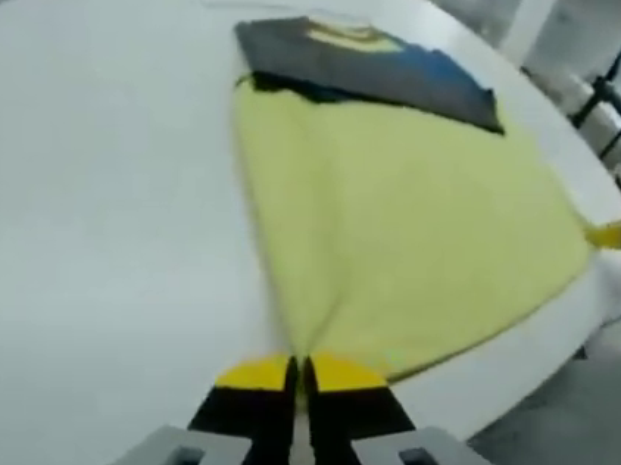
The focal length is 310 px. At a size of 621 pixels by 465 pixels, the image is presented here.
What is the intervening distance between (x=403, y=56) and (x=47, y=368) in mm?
488

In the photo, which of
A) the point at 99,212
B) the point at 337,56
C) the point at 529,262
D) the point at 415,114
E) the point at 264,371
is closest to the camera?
the point at 264,371

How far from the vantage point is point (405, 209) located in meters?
0.205

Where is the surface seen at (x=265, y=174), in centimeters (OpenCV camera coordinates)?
(-2.8, -3.6, 19.2)

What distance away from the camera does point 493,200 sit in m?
0.236

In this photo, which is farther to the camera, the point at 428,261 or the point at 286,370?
the point at 428,261

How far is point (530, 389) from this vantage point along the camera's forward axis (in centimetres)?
15.2

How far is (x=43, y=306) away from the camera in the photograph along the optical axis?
118 millimetres

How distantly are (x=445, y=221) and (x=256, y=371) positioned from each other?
0.541ft

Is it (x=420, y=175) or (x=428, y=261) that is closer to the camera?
(x=428, y=261)

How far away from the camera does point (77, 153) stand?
0.578 ft

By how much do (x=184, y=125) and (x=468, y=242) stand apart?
223 mm

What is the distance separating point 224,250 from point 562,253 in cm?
29.4

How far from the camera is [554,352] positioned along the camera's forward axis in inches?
6.72

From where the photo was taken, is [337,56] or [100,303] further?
[337,56]

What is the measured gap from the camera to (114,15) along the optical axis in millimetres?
330

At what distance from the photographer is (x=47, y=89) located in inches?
8.24

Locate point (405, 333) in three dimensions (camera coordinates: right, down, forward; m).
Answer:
(0.050, 0.053, 0.154)

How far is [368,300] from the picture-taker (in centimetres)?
16.1

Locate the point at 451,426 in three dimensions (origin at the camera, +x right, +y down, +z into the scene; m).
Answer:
(0.076, 0.104, 0.133)

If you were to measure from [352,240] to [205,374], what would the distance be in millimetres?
108

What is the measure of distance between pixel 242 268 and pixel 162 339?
0.181 feet

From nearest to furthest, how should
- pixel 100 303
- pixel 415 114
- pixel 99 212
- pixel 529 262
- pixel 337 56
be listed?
pixel 100 303, pixel 99 212, pixel 529 262, pixel 415 114, pixel 337 56
